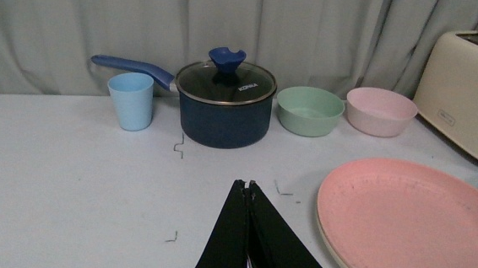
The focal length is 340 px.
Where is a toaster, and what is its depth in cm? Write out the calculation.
Position in the image: (447, 92)
Edges: (445, 33), (445, 136)
Size in pixels = 136 - 33 = 103 px
True size ≈ 18.1 cm
Distance = focal length * true size / size in pixels = 340 * 18.1 / 103 = 59.7 cm
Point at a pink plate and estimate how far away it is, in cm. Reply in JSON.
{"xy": [398, 220], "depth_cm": 41.7}
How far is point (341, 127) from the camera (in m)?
0.62
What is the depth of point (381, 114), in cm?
65.2
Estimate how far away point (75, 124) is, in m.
0.61
